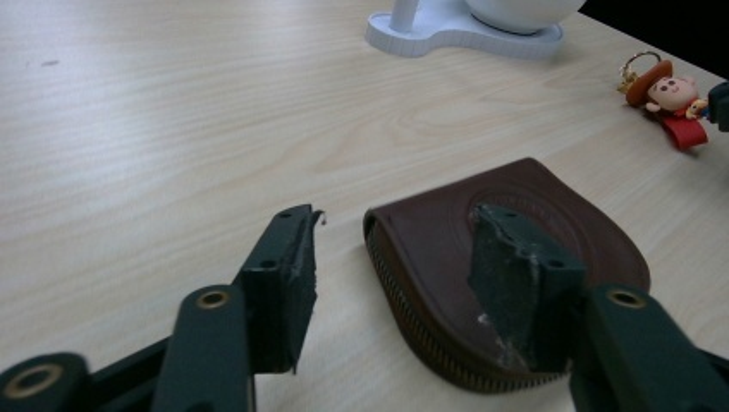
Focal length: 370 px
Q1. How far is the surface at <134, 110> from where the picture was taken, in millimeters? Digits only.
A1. 202

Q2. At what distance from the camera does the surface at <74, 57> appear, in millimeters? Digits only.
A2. 226

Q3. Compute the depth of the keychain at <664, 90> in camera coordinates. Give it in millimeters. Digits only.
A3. 300

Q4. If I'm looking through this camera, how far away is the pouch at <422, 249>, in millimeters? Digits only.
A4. 138

